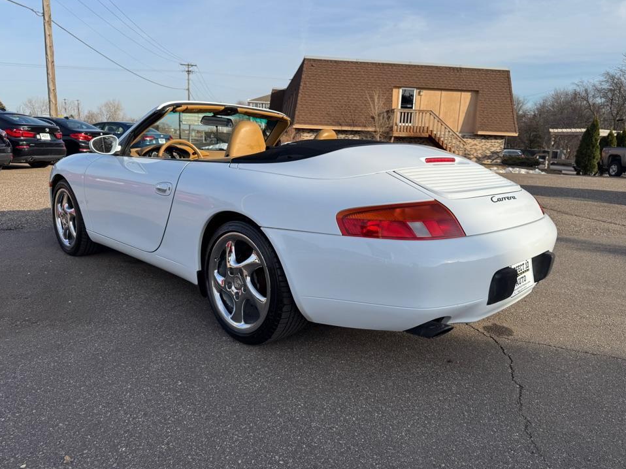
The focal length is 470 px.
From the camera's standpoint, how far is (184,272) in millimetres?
3219

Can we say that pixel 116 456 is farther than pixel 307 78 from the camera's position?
No

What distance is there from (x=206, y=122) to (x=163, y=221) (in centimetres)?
123

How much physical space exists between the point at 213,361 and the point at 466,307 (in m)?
1.43

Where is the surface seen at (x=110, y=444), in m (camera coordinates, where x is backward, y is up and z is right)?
(-1.98, -0.89, -0.85)

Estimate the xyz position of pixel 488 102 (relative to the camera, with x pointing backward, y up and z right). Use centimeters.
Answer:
(-2443, 696, 923)

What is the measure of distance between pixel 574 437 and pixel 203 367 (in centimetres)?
186

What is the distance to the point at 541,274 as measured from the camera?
108 inches

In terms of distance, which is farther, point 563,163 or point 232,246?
point 563,163

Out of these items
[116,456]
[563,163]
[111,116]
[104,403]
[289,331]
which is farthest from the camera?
[111,116]

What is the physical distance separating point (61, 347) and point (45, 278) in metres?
1.50

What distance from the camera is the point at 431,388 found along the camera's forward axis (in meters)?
2.43

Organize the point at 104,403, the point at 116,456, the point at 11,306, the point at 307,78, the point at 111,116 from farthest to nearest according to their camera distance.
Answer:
the point at 111,116, the point at 307,78, the point at 11,306, the point at 104,403, the point at 116,456

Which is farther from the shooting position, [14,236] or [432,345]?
[14,236]

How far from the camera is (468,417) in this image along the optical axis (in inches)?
86.2

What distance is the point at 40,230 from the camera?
5.92 meters

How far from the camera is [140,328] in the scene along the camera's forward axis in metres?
3.10

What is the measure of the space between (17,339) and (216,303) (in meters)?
1.23

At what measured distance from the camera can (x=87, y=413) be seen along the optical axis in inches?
86.1

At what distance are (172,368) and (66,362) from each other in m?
0.61

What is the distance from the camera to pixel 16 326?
3101mm

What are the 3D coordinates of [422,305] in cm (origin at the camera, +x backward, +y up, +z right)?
(-221, -34, 52)

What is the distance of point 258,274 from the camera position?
112 inches
